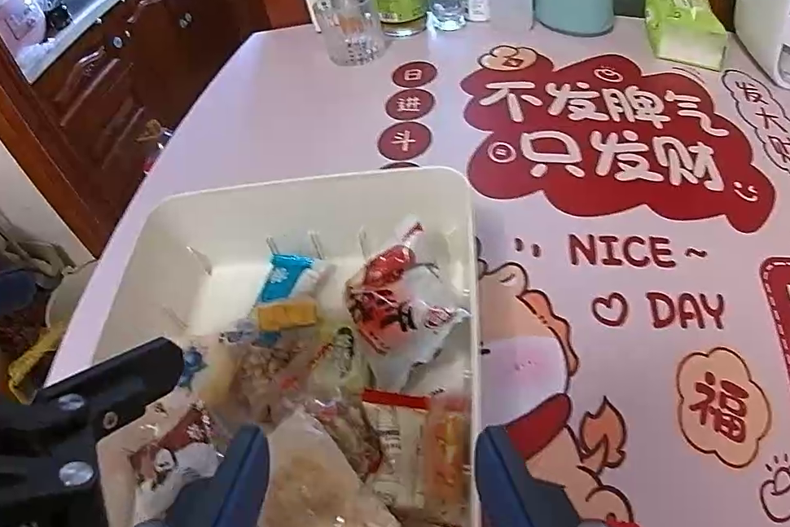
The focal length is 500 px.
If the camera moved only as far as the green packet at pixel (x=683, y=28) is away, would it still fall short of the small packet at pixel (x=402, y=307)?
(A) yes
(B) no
B
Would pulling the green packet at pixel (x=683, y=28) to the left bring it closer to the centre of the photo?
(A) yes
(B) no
A
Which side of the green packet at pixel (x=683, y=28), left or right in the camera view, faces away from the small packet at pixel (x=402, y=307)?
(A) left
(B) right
B
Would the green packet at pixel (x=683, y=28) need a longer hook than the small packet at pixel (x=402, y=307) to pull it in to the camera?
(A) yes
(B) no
A
